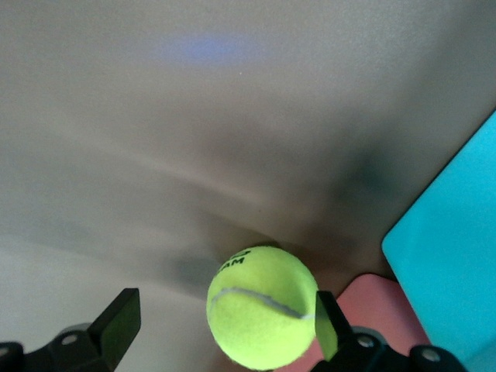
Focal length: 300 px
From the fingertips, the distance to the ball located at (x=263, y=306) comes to 0.9 in.
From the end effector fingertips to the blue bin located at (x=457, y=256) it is 4.6 in.
